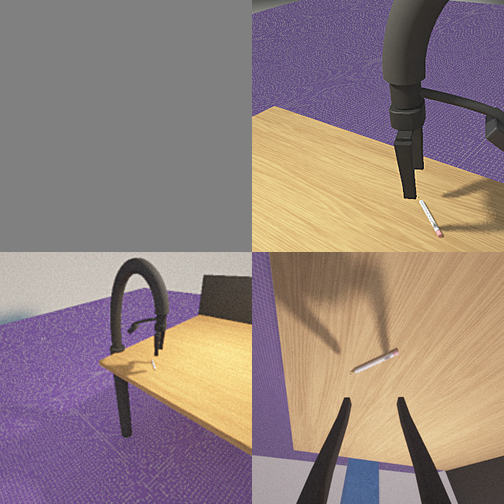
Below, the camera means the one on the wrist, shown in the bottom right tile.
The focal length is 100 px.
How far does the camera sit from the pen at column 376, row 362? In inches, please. 7.2
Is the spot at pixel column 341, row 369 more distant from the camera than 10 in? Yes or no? no
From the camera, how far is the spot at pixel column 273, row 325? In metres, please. 0.828
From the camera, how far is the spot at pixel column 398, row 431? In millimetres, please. 362
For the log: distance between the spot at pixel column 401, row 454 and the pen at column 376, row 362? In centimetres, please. 55.1
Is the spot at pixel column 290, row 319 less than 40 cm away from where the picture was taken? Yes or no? yes
